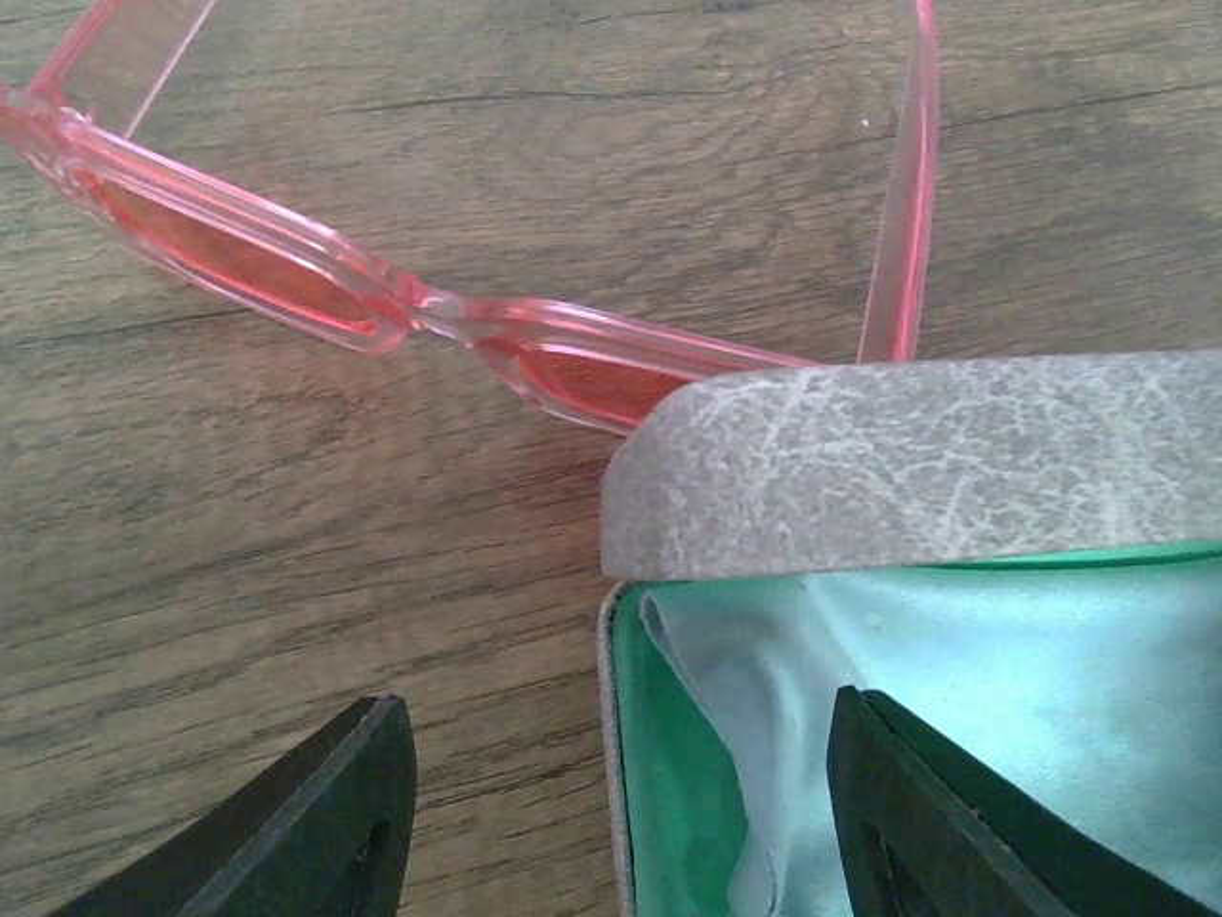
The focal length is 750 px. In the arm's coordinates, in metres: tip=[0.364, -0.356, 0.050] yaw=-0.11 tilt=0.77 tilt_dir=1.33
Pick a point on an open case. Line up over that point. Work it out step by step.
Open case: pixel (917, 469)
Going straight down, the gripper lands at: (597, 732)
Error right in the image ≈ 0.018 m
Error up in the image ≈ 0.021 m
Image right, in the arm's axes = (cos(yaw), sin(yaw)) = (cos(-0.11), sin(-0.11)) = (0.994, -0.110)
Image up, in the arm's axes = (-sin(yaw), cos(yaw)) = (0.110, 0.994)
Move = error right × image right + error up × image up = 0.018 × (0.994, -0.110) + 0.021 × (0.110, 0.994) = (0.020, 0.019) m
New position = tip + move = (0.364, -0.356) + (0.020, 0.019) = (0.384, -0.337) m
Length of the move = √(0.020² + 0.019²) = 0.028 m
Lined up before the move (within 0.02 m)? 0.028 ≥ 0.02, so no
